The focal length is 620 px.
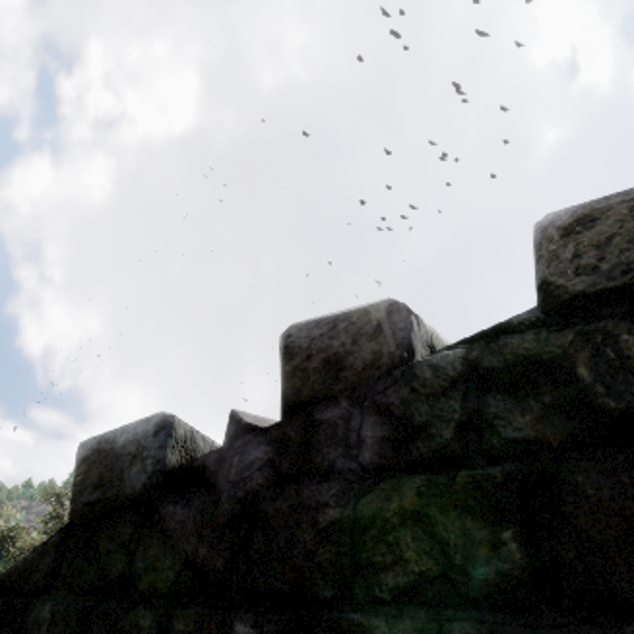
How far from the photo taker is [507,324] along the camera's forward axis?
2.28 meters

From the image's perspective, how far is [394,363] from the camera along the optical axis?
2.48 m

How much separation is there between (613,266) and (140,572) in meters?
2.23

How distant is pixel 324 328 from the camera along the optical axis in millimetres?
2704

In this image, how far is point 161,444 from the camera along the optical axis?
117 inches

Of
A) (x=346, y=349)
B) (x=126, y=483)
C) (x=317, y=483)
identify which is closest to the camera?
(x=317, y=483)

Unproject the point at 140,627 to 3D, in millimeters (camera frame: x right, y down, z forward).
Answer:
(-722, 1272, 2431)

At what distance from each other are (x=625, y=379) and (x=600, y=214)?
2.17ft

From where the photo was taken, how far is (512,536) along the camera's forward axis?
1.83 meters

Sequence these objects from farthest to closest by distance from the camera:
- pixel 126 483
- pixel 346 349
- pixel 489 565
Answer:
pixel 126 483
pixel 346 349
pixel 489 565

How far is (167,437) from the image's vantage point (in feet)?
9.81

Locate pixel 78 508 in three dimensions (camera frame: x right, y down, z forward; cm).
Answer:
(-120, 97, 304)

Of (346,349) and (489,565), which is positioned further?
(346,349)

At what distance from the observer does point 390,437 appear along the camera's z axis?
2.28 metres

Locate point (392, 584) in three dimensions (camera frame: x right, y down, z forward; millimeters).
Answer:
(244, 871, 1950)

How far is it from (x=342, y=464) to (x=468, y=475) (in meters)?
0.51

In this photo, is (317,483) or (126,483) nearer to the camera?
(317,483)

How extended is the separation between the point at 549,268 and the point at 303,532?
4.33 feet

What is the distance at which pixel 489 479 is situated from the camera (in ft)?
6.48

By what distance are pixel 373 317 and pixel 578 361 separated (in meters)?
0.84

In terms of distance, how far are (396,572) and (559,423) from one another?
71cm

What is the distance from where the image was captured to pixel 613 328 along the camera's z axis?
2043mm
